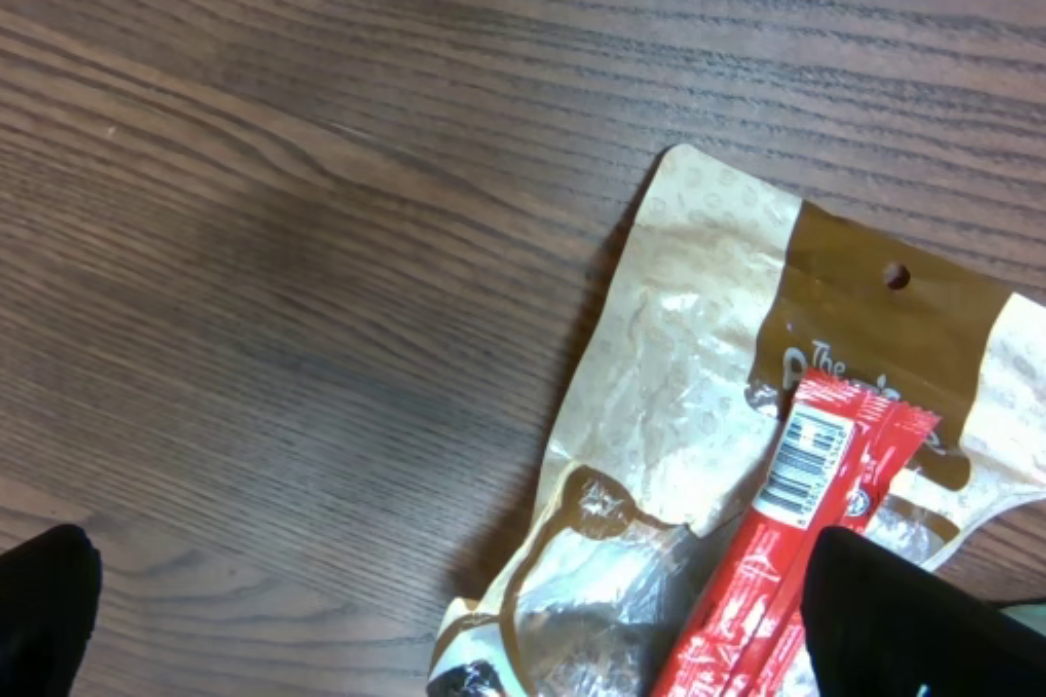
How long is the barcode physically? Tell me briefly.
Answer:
About 0.032 metres.
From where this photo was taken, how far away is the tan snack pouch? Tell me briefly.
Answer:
Roughly 0.194 metres from the viewpoint.
